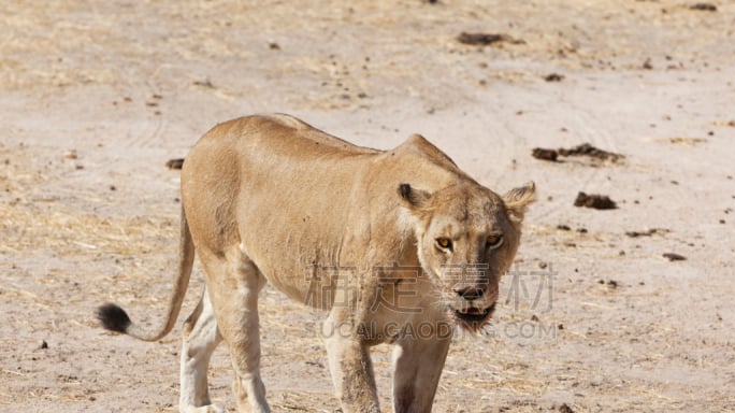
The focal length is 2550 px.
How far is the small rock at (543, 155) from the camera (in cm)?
2795.3
